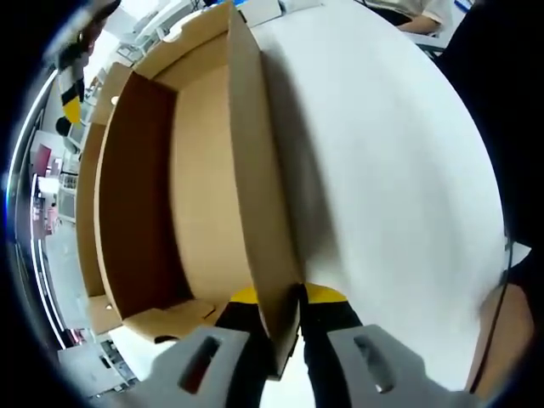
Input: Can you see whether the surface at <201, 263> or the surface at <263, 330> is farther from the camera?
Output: The surface at <201, 263>.
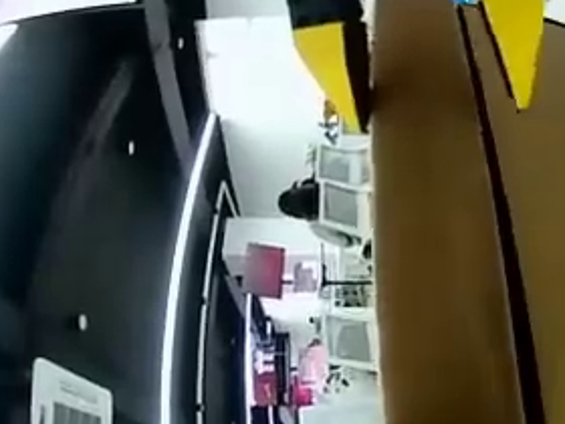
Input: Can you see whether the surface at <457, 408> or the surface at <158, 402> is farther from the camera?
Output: The surface at <158, 402>.
